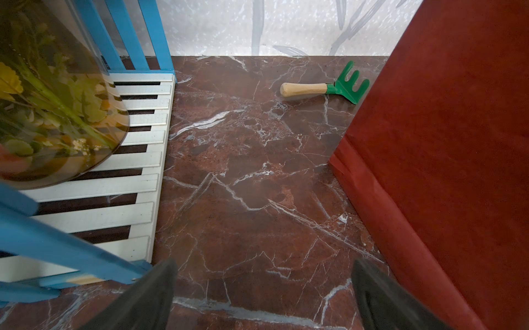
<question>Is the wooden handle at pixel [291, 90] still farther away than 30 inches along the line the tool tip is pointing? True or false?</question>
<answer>False.</answer>
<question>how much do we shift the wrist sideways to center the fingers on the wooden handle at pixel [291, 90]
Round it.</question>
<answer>5 centimetres right.</answer>
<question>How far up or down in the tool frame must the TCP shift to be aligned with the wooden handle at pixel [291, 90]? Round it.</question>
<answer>5 centimetres up.</answer>
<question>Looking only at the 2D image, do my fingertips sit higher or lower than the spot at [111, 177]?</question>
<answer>Lower.</answer>
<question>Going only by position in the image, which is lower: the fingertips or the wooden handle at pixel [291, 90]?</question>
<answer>The fingertips.</answer>
